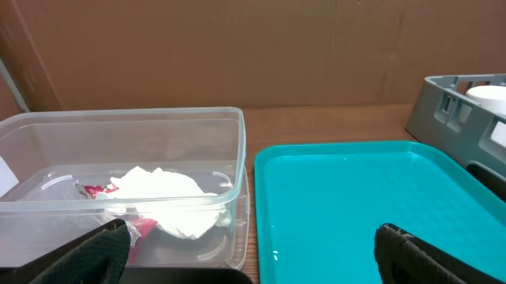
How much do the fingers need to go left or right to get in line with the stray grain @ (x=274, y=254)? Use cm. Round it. Right by 2 centimetres
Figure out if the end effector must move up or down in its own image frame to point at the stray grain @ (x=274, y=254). Down
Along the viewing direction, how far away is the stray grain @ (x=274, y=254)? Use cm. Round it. 27 centimetres
